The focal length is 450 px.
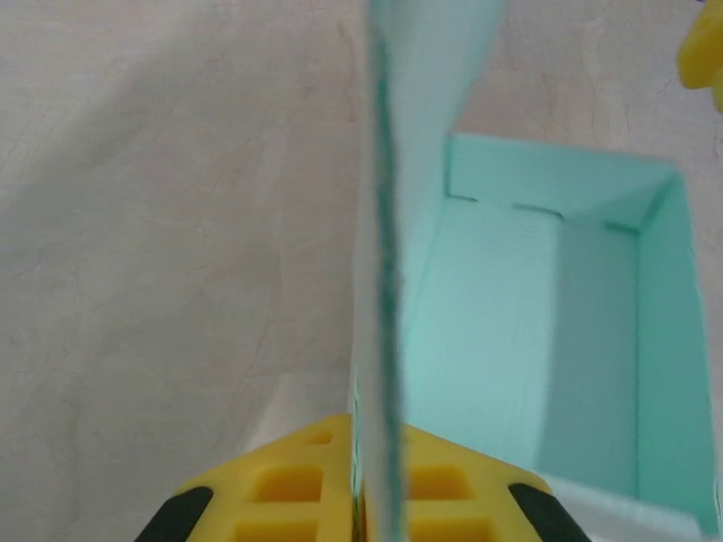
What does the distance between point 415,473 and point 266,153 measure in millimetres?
207

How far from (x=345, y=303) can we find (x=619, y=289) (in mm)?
138

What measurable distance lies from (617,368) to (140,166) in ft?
0.826

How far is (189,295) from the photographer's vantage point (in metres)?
0.198

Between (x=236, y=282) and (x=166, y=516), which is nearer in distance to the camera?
(x=166, y=516)

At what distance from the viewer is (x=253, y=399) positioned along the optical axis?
0.596 feet

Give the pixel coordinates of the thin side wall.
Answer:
(381,282)

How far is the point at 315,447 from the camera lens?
0.076 m

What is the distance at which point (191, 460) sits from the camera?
167mm

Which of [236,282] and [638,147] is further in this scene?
[638,147]

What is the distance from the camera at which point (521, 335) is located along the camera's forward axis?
20.7 centimetres

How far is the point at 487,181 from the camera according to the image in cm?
22.9

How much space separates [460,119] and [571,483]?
0.695 ft

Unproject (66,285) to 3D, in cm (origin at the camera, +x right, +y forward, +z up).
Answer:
(-12.6, 19.1, -0.6)

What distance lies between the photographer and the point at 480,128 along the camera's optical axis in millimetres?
280

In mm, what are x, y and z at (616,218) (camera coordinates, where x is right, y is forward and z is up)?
(136, 229, 28)

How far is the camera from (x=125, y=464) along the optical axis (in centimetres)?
16.3

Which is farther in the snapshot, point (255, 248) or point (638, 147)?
point (638, 147)
